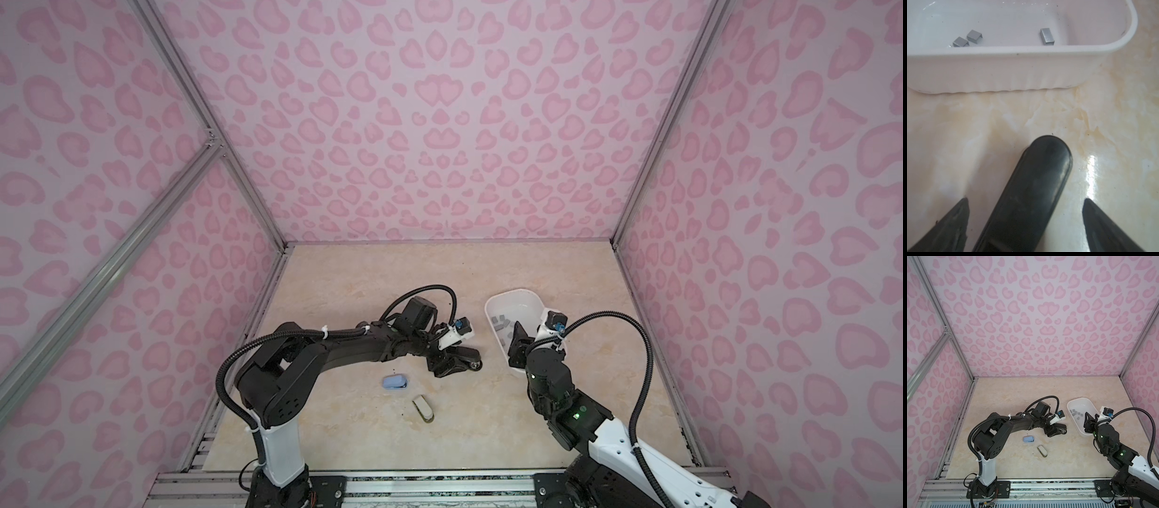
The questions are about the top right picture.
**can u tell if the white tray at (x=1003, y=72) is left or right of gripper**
Left

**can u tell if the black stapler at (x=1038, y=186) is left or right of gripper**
Right

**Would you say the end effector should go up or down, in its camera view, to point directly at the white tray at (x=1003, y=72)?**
Up

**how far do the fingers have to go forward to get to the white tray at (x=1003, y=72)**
Around 6.7 centimetres

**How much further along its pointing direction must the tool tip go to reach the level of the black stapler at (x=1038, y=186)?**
Around 1.4 centimetres

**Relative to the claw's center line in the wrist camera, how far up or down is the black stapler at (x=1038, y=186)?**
0.2 centimetres up

